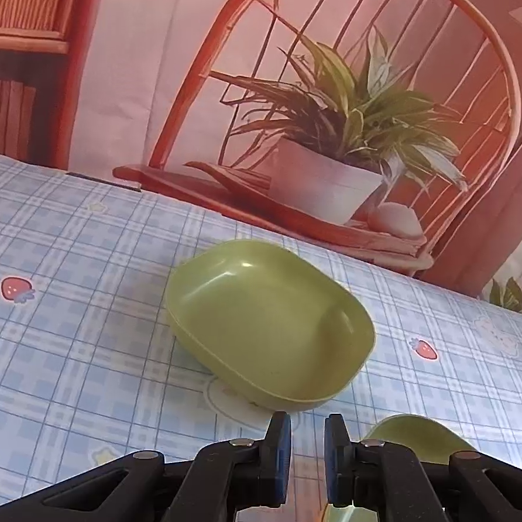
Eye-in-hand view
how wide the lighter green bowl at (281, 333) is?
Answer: 14.8 cm
